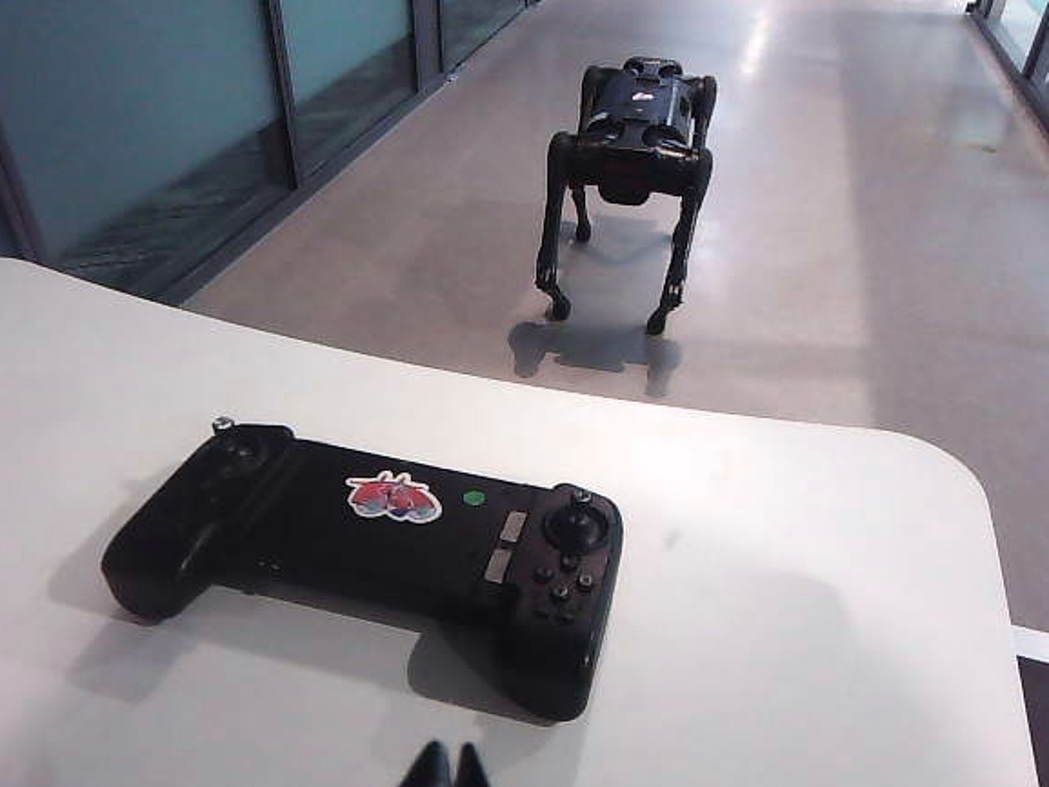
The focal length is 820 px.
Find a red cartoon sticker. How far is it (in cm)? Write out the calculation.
Location: (389, 495)
Edge pixels: (352, 492), (437, 500)
Apparent size = √((437 − 352)² + (500 − 492)²) = 85 px
Physical size ≈ 4.1 cm
Distance = focal length × physical size / apparent size = 820 × 4.1 / 85 = 39.6 cm
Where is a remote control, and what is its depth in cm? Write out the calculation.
Location: (513, 558)
Edge pixels: (150, 499), (608, 614)
Apparent size = √((608 − 150)² + (614 − 499)²) = 472 px
Physical size ≈ 20.9 cm
Distance = focal length × physical size / apparent size = 820 × 20.9 / 472 = 36.3 cm
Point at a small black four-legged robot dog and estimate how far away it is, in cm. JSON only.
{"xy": [635, 149], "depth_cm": 154.1}
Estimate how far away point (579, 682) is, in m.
0.320
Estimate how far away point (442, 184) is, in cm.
248.6
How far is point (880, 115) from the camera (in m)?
3.051
